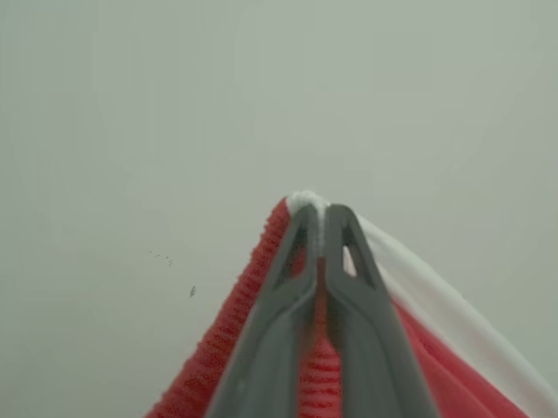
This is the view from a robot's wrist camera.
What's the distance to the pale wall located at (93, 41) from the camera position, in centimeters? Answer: 33.0 cm
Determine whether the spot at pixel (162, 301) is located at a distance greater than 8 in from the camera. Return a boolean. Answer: true
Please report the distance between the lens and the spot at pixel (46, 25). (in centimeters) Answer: 31.7 cm
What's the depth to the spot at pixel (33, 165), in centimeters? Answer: 33.9 cm
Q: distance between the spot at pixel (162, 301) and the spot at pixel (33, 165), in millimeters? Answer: 145 mm
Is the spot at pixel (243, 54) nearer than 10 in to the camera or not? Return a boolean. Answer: false
